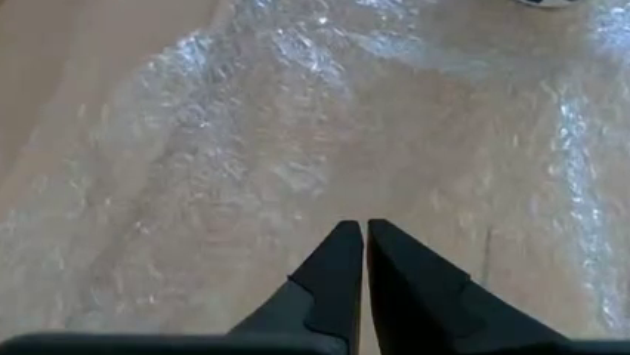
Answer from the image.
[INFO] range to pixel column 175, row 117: 19 cm
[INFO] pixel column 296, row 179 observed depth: 19 cm
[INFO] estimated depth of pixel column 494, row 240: 20 cm
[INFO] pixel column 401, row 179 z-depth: 20 cm
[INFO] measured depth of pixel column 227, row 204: 18 cm
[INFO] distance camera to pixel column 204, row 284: 17 cm
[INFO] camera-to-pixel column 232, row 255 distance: 17 cm
